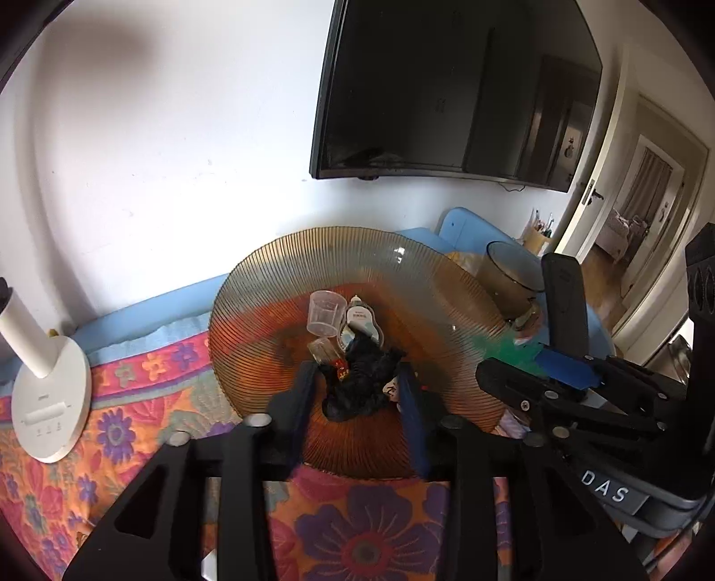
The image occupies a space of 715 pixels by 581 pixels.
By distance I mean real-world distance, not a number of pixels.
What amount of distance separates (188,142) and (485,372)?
1.035ft

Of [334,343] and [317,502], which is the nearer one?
[317,502]

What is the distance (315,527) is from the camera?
0.15 metres

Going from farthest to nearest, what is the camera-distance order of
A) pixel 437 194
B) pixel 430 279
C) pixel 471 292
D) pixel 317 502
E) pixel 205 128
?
pixel 437 194 → pixel 430 279 → pixel 471 292 → pixel 205 128 → pixel 317 502

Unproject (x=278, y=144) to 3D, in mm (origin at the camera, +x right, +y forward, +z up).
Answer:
(-86, 268, 174)

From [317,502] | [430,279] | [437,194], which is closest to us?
[317,502]

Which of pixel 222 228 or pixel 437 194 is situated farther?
pixel 437 194

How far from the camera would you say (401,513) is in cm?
16.5

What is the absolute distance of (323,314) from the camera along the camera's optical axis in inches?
10.76

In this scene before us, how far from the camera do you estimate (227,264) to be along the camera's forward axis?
13.10 inches

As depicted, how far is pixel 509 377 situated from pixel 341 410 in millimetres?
126

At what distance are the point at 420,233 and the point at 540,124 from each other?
13.43 inches

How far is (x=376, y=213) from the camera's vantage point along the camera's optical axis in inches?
16.89

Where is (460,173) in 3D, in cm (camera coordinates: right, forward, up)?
(14.2, 32.0, 16.7)

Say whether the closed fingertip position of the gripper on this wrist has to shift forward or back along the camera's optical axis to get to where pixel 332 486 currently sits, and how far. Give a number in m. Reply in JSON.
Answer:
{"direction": "forward", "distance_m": 0.046}

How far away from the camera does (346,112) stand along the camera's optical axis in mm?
190

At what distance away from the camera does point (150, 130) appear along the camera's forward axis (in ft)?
0.56

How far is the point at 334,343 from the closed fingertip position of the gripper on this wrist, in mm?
136

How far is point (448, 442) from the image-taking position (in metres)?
0.07

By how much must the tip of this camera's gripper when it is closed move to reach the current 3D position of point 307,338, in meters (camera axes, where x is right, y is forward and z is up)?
(-0.048, 0.146, -0.007)

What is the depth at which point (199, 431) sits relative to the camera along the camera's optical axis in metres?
0.19

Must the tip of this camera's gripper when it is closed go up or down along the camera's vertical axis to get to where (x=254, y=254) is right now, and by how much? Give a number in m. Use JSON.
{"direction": "up", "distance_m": 0.077}

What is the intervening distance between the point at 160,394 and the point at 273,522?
5.95 inches

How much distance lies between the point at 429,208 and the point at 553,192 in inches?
33.89

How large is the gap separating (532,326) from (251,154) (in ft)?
1.28

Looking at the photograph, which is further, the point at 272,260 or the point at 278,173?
the point at 278,173

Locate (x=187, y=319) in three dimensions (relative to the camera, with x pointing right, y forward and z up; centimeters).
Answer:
(-17.7, 25.4, -2.2)
